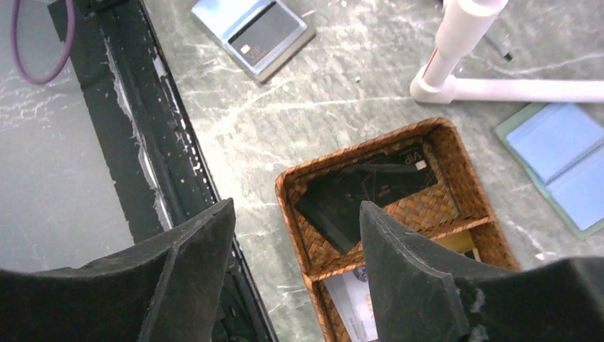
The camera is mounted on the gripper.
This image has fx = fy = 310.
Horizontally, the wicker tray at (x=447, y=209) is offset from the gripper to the right.
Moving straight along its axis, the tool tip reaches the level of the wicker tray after 0.117 metres.
